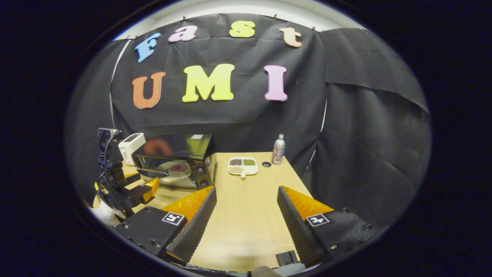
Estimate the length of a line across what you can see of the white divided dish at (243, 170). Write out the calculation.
Physical size ≈ 15.6 cm
Opposite edges: (227, 167), (257, 167)
Apparent size = 257 - 227 = 30 px
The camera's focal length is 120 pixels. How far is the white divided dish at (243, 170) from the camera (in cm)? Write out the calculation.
Distance = focal length × physical size / apparent size = 120 × 15.6 / 30 = 62.4 cm
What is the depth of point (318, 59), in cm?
60.8
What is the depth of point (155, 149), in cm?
39.3
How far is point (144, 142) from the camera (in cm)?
62.2
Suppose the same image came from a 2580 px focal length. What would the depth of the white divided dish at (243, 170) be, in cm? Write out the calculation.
Distance = focal length × physical size / apparent size = 2580 × 15.6 / 30 = 1341.6 cm
